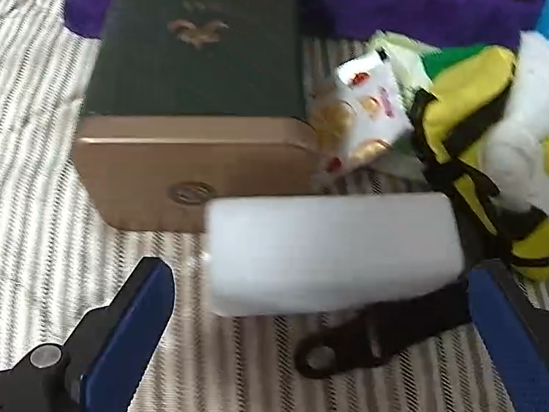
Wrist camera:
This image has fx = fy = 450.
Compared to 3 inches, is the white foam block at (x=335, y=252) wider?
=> no
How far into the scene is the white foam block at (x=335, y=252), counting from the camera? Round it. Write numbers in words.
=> five inches
